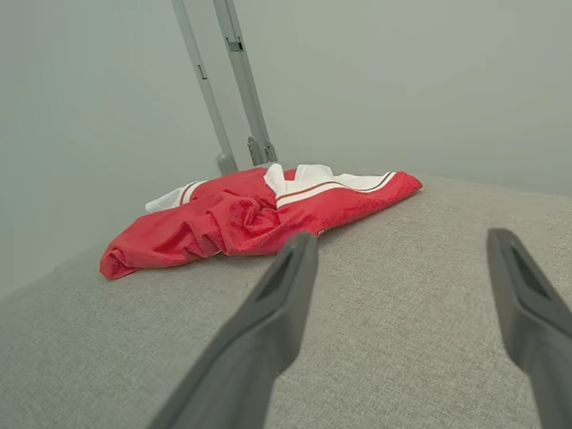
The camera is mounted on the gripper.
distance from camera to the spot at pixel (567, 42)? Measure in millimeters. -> 536 millimeters
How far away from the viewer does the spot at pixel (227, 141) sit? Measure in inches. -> 43.5 inches
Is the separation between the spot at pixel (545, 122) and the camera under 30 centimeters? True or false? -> False
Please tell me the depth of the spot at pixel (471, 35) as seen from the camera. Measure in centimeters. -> 63.8 centimeters
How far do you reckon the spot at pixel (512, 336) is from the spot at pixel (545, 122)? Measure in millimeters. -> 669 millimeters
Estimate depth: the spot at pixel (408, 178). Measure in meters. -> 0.449 meters
